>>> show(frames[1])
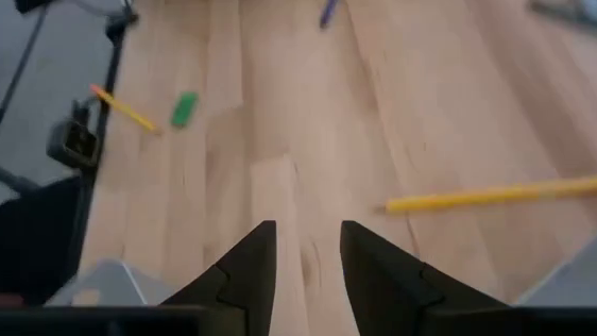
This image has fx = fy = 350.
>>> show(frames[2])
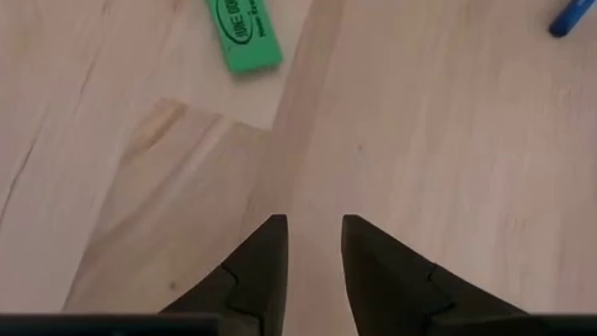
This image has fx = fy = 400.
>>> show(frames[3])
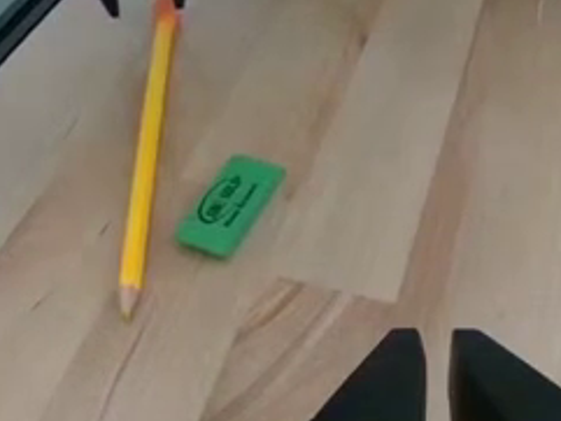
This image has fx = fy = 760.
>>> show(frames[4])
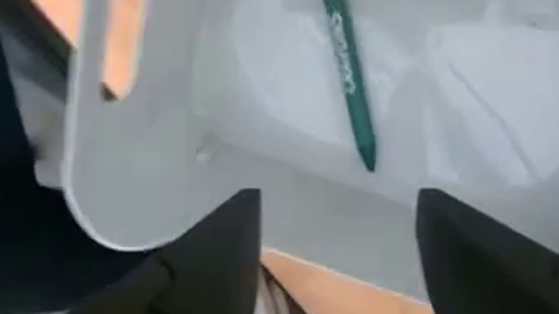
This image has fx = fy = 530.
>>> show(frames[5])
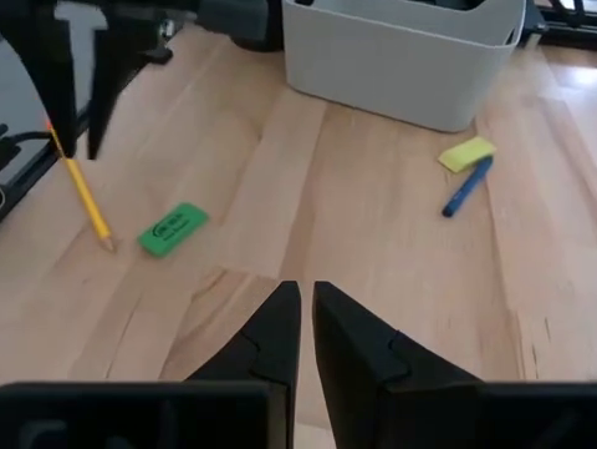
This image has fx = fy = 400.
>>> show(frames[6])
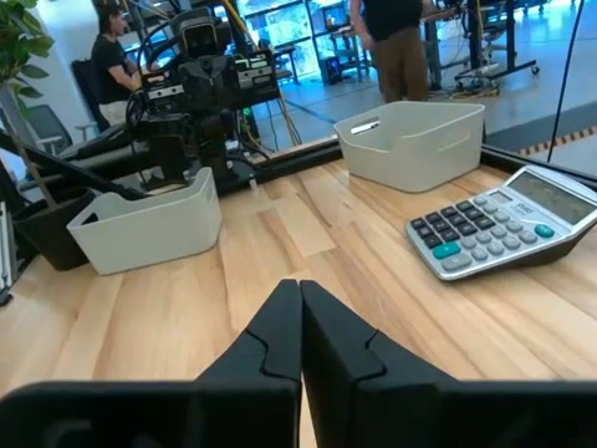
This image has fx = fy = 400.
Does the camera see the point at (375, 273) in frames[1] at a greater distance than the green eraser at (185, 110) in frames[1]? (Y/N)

N

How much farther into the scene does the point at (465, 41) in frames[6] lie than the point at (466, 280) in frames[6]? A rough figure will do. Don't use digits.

Four thousand four hundred seventeen millimetres

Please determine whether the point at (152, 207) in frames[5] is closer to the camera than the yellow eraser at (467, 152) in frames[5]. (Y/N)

Y

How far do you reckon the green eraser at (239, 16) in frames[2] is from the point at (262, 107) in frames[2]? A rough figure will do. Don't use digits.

Thirty-six millimetres

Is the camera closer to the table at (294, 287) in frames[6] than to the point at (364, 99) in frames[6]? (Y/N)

Y

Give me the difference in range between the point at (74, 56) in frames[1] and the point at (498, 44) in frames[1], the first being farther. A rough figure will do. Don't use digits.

One thousand eight hundred thirty millimetres

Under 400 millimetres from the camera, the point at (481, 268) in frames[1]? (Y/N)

Y

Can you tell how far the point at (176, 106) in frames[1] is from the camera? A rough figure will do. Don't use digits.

Four hundred nineteen millimetres

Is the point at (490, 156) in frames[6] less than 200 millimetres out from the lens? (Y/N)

N

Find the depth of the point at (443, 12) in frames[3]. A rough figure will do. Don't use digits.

Three hundred fifty-four millimetres

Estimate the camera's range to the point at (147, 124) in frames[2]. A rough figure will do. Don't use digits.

One hundred thirty-nine millimetres

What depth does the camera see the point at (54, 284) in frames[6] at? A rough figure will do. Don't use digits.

Five hundred sixty-two millimetres

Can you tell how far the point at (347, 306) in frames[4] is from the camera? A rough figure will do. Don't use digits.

Two hundred sixty-one millimetres

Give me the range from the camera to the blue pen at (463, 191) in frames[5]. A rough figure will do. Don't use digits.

Three hundred seven millimetres

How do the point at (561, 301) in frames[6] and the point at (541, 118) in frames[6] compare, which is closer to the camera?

The point at (561, 301) in frames[6]

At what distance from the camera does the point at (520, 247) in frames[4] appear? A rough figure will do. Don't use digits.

Seventy-seven millimetres

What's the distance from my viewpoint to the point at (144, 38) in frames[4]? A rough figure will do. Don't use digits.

One hundred eighty-two millimetres

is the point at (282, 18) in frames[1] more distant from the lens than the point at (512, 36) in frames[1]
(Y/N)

Y

